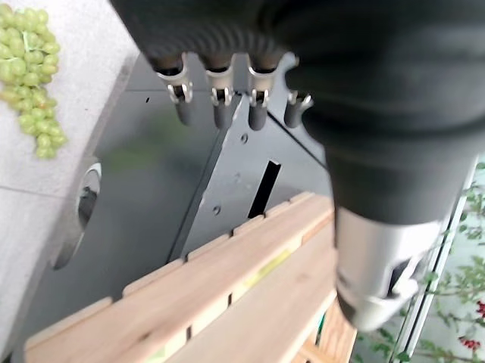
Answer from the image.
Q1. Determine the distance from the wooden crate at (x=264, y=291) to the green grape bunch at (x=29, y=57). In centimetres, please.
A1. 54.0

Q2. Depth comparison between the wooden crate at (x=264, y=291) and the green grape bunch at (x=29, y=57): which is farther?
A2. green grape bunch

